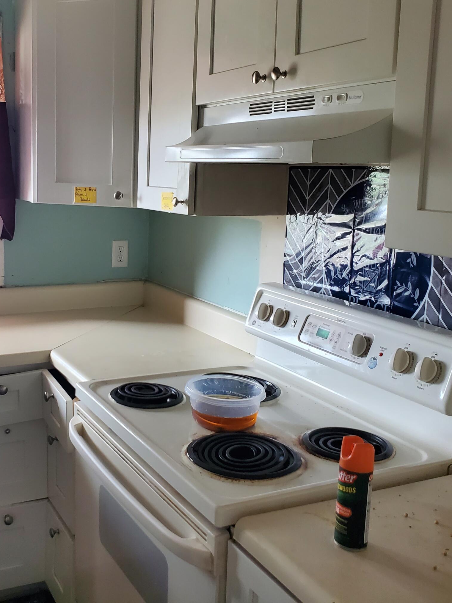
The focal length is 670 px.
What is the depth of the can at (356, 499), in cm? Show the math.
Edge pixels: (358, 436), (349, 549)
True span ≈ 18.6 cm
Span in pixels = √((358 - 349)² + (549 - 436)²) = 113 px
Depth = focal length · true span / span in pixels = 670 · 18.6 / 113 = 110.3 cm
